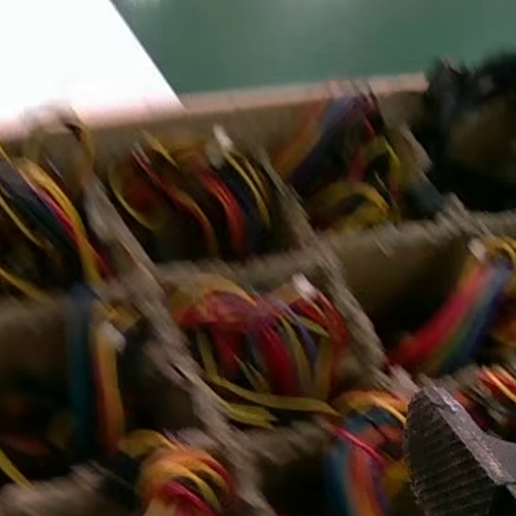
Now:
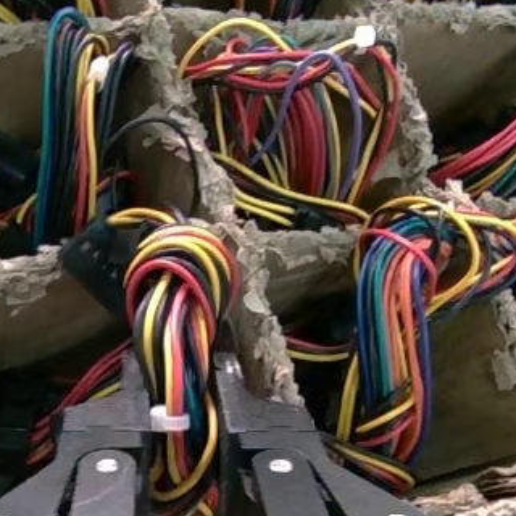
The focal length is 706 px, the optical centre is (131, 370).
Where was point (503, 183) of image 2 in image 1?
[440, 363]
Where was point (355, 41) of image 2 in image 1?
[299, 292]
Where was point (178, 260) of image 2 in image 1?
[181, 484]
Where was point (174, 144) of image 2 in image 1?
[172, 376]
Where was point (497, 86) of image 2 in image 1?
[429, 276]
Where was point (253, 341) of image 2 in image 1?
out of view
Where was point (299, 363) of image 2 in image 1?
out of view
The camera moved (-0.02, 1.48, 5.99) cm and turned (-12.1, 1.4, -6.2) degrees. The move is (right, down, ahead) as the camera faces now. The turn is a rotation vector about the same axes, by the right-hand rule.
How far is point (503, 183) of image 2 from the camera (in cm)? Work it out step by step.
Same point in image 1: (440, 363)
Lens distortion: small
Corrected for the turn = (440, 363) rotated by (12.1, -1.4, 6.2) degrees = (433, 246)
Disparity in x = 433 - 503 = -70 px
Pixels from centre = 433 - 131 = 302 px
Depth = (focal length · move right - pixels from centre · move ahead) / disparity = (706 · (-0.02) - 302 · 5.99) / (-70) = (-14.12 - 1808.98) / (-70) = -1823.1 / (-70) = 26.0 cm
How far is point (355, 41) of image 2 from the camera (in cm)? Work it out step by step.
Same point in image 1: (299, 292)
Lens distortion: small
Corrected for the turn = (299, 292) rotated by (12.1, -1.4, 6.2) degrees = (304, 155)
Disparity in y = 155 - 41 = 114 px
Pixels from centre = 155 - 370 = -215 px
Depth = (focal length · move down - pixels from centre · move ahead) / disparity = (706 · 1.48 - (-215) · 5.99) / 114 = (1044.88 - (-1287.85)) / 114 = 2332.73 / 114 = 20.5 cm
